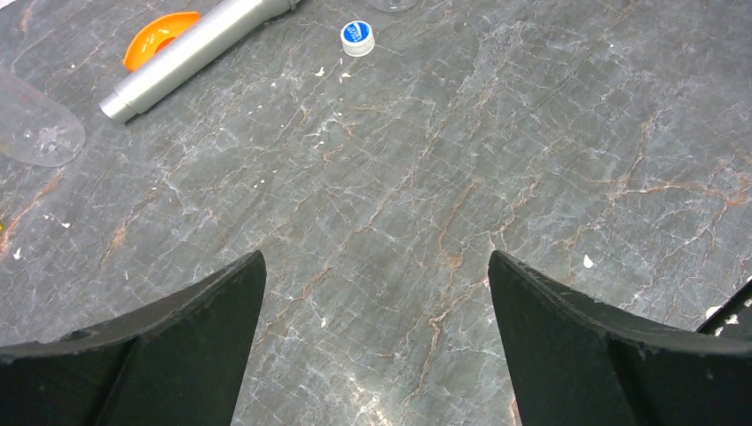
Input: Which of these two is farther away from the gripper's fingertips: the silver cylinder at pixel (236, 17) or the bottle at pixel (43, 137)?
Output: bottle
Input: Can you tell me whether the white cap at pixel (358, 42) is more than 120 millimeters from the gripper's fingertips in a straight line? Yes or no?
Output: yes
